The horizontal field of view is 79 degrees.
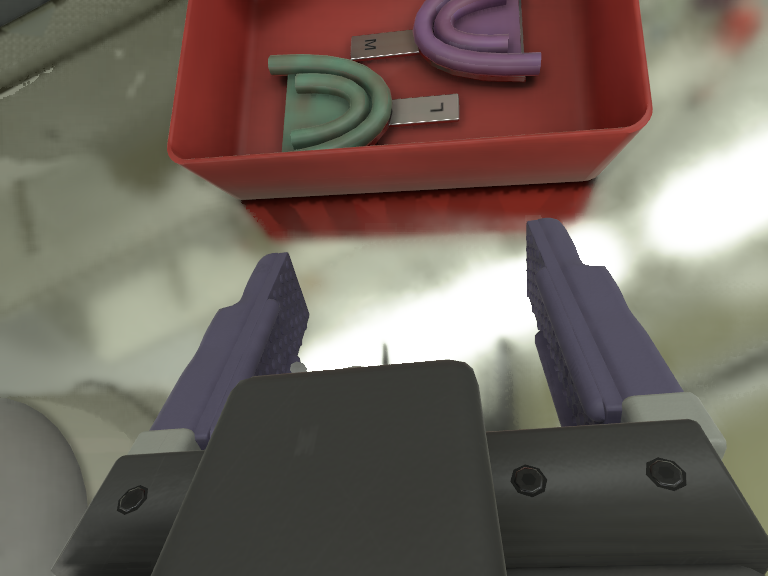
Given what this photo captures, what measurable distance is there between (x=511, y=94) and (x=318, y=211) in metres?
0.134

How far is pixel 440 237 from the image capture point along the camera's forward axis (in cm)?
26.2

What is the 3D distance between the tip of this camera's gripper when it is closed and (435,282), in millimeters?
101

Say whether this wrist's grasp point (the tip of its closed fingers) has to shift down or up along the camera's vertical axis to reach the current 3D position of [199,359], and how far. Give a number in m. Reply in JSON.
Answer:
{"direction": "down", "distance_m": 0.024}

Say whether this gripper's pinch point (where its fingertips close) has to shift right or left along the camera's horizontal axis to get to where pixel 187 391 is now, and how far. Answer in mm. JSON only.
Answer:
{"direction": "left", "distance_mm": 54}

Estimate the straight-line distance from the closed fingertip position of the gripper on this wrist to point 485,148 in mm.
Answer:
88

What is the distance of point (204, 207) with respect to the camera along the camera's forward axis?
294mm

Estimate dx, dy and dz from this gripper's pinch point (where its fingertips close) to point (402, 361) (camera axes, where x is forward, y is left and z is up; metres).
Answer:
(0.092, -0.001, -0.045)

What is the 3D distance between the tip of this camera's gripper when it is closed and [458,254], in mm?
106

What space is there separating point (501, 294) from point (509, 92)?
122 mm

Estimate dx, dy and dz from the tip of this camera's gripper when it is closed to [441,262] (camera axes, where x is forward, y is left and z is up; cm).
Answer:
(10.1, -2.4, 0.9)

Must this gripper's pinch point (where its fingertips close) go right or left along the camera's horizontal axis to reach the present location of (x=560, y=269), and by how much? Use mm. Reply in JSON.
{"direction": "right", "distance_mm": 37}

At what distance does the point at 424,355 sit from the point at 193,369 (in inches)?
6.03

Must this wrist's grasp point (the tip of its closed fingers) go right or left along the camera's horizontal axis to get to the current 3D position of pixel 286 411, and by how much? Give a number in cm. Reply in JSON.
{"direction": "left", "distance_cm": 2.0}

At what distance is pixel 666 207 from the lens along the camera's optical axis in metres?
0.245

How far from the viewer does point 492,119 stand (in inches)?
10.66

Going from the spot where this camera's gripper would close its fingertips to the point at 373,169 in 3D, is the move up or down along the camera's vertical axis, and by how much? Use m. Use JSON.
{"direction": "up", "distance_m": 0.055}

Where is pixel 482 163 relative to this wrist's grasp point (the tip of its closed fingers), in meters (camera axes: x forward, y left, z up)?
(0.070, -0.040, 0.056)

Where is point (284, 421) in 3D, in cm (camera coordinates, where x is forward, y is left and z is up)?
(5.2, 1.1, -1.5)

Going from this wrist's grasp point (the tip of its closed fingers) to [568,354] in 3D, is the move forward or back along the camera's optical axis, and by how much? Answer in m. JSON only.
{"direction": "back", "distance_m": 0.060}
